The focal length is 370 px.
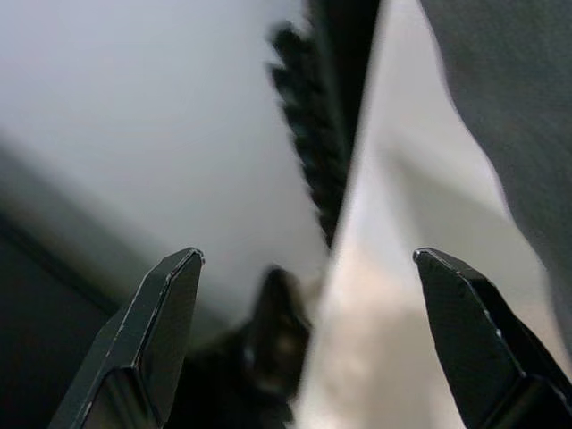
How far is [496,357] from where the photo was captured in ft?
0.237

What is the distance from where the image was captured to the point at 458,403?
0.085 meters

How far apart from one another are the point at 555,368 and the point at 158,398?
76 mm

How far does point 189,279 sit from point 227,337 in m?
0.810

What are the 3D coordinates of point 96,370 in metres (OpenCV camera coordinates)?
(-0.034, 0.027, 0.063)

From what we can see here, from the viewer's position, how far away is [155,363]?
0.072m

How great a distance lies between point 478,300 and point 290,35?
1.432 feet

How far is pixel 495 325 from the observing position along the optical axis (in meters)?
0.073

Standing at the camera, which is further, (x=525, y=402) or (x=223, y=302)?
(x=223, y=302)

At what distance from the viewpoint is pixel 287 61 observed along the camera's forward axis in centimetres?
46.1

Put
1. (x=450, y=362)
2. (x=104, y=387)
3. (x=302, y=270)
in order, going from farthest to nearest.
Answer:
(x=302, y=270) > (x=450, y=362) > (x=104, y=387)

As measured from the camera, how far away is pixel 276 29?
0.439m

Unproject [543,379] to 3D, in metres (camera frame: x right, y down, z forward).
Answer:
(0.045, 0.029, 0.063)

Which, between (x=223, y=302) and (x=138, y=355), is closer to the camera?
(x=138, y=355)

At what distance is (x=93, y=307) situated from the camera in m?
0.456

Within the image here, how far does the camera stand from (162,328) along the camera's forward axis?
7.6cm

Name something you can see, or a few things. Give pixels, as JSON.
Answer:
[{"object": "pillow", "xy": [518, 107]}]
